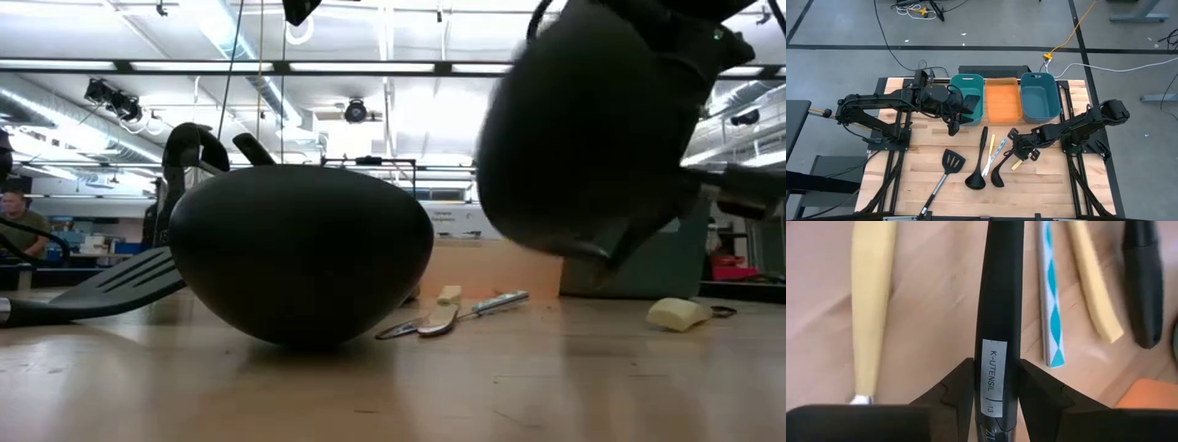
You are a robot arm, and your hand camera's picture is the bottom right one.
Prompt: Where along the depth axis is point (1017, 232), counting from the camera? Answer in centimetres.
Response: 9.1

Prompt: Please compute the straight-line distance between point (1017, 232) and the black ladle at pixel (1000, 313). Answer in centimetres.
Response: 3.8

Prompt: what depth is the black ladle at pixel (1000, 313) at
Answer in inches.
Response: 3.6

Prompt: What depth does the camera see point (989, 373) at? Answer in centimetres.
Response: 9.6

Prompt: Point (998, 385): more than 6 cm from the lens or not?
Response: yes

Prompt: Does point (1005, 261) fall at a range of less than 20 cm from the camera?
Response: yes

